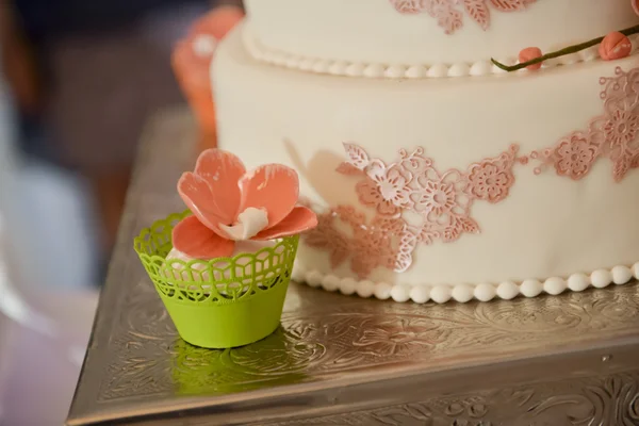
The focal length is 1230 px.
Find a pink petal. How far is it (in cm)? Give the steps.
Pixel: (222, 181)
Opposite edges: (214, 149), (232, 223)
Size in the image = sqrt((232 - 214)^2 + (223 - 149)^2) = 76 px
Real size: about 3.8 cm
Depth = focal length * real size / size in the image = 1230 * 3.8 / 76 = 61.5 cm
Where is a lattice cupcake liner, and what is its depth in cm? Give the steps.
Pixel: (219, 288)
Opposite edges: (143, 264), (281, 305)
Size in the image = sqrt((281 - 143)^2 + (305 - 264)^2) = 144 px
Real size: about 7.0 cm
Depth = focal length * real size / size in the image = 1230 * 7.0 / 144 = 59.8 cm
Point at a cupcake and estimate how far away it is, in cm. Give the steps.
Pixel: (228, 249)
Opposite edges: (198, 345), (256, 168)
Size in the image = sqrt((256 - 198)^2 + (345 - 168)^2) = 186 px
Real size: about 9.1 cm
Depth = focal length * real size / size in the image = 1230 * 9.1 / 186 = 60.2 cm
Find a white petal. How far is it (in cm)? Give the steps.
Pixel: (247, 224)
Opposite edges: (228, 234), (266, 214)
Size in the image = sqrt((266 - 228)^2 + (234 - 214)^2) = 43 px
Real size: about 2.1 cm
Depth = focal length * real size / size in the image = 1230 * 2.1 / 43 = 60.1 cm
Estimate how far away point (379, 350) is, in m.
0.58
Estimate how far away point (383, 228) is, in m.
0.62
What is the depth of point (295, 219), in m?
0.61
